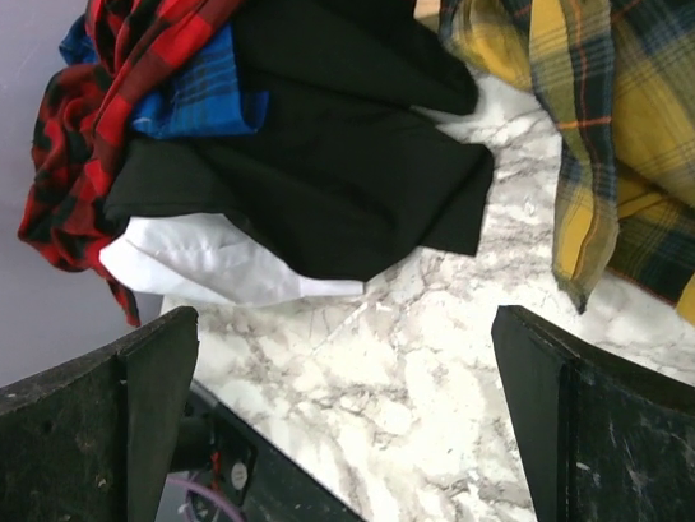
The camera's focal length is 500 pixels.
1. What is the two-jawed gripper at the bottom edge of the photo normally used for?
It is used for grasping and holding objects.
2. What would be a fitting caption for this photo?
Plaid and plain clothes lie on a marble-patterned surface in front of a robot gripper.
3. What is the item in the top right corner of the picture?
It is a piece of yellow and dark plaid fabric, probably a shirt.
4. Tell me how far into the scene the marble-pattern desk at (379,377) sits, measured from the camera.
approx. 43.1 cm
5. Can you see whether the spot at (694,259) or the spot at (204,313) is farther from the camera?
the spot at (204,313)
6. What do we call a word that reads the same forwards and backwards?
A palindrome
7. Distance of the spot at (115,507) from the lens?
approx. 10.1 cm
